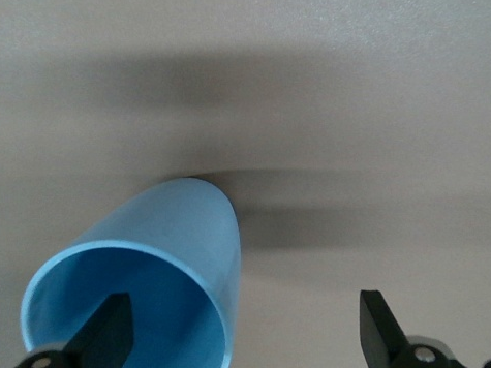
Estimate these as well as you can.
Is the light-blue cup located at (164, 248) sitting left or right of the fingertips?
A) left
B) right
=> A
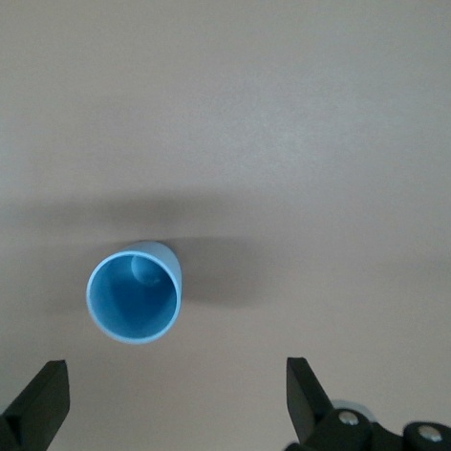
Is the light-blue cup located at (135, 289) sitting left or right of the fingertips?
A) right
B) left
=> B
